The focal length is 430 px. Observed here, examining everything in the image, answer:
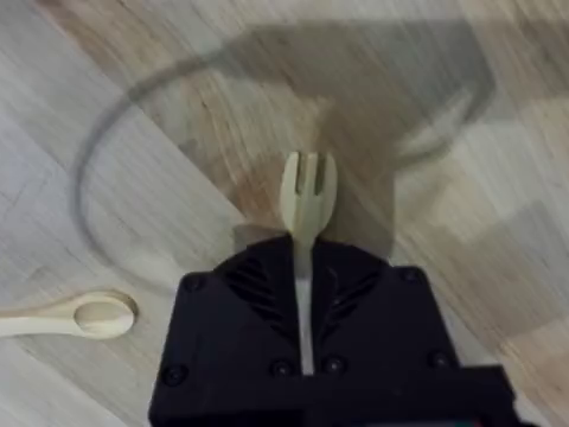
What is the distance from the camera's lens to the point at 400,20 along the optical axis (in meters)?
0.172

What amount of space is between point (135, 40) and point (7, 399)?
0.208 m

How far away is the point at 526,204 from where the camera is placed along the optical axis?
198 millimetres

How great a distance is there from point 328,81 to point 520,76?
8.1 centimetres

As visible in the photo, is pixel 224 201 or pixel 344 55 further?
pixel 224 201

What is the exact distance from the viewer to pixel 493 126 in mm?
186

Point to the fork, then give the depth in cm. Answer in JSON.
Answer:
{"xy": [308, 195], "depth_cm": 20.5}

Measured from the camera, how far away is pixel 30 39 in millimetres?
180

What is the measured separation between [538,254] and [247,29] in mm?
171

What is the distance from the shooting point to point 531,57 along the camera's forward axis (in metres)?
0.175

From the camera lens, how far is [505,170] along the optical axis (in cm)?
19.2

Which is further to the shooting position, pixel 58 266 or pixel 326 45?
pixel 58 266

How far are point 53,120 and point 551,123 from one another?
217 mm

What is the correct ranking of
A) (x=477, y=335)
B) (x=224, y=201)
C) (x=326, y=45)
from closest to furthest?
(x=326, y=45) < (x=224, y=201) < (x=477, y=335)

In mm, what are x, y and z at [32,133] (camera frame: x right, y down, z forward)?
(-110, -35, 193)

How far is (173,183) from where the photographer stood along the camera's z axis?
0.654ft

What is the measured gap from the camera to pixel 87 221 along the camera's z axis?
0.207m

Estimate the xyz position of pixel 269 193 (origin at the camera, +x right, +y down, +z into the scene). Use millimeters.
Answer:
(-7, -9, 200)
